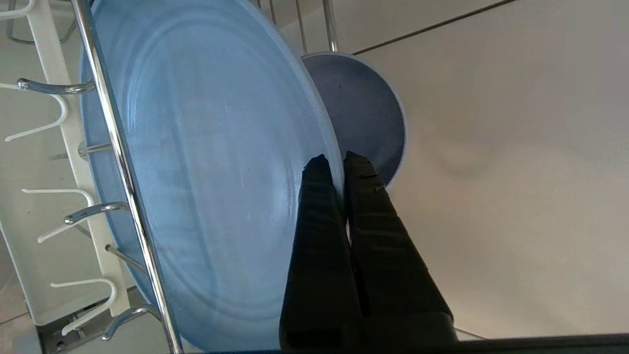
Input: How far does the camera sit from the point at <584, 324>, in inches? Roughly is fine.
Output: Around 10 inches.
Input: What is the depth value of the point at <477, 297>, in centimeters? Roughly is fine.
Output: I'd say 32 centimeters.
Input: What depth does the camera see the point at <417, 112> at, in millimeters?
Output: I'd say 313 millimeters.
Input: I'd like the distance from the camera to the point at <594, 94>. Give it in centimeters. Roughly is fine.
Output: About 21 centimeters.
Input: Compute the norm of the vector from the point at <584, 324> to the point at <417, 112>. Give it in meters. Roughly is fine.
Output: It comes to 0.22 meters.
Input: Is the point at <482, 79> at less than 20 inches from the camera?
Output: yes
